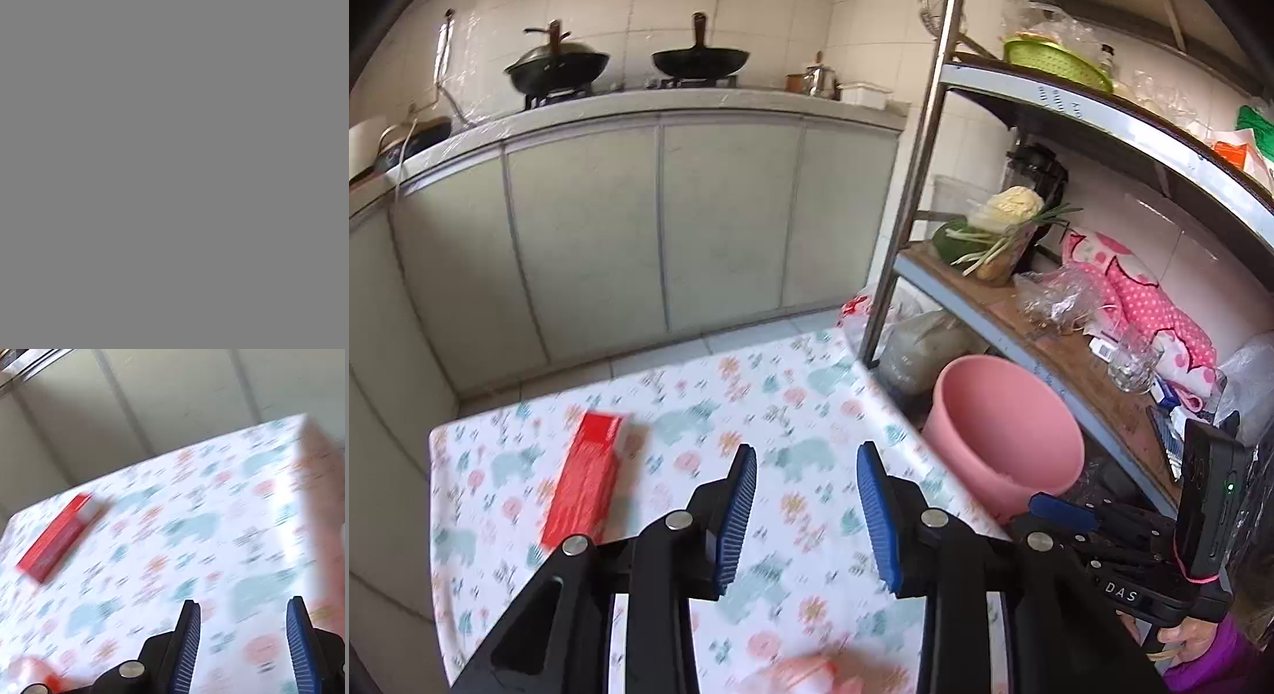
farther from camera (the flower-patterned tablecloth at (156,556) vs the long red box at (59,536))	the long red box
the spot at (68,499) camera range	20 in
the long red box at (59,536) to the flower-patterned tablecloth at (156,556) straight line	6 in
